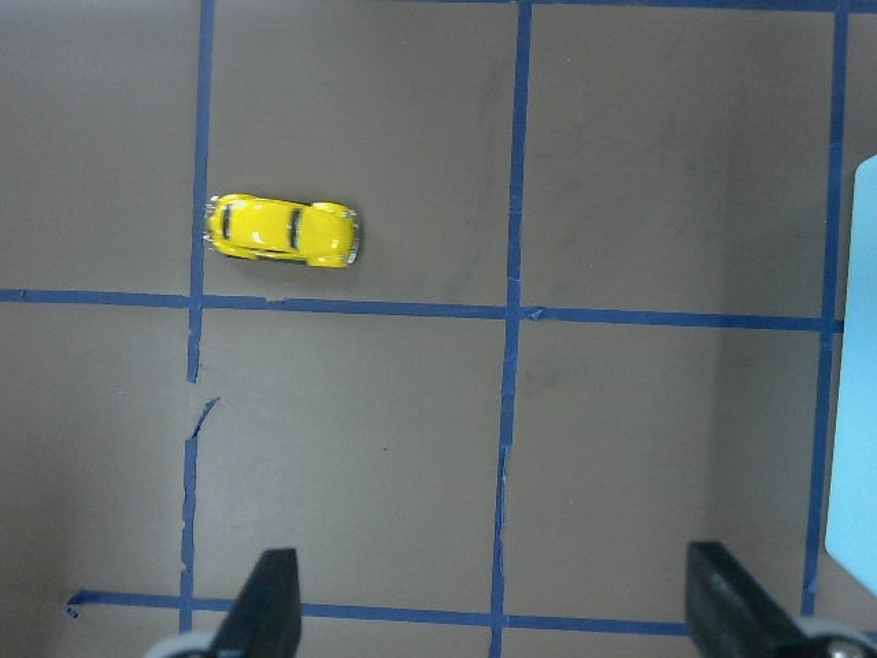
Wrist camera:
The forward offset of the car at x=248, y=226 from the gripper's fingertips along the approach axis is 309 millimetres.
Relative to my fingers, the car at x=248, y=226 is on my left.
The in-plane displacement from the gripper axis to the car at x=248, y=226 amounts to 152 millimetres to the left and 104 millimetres up.
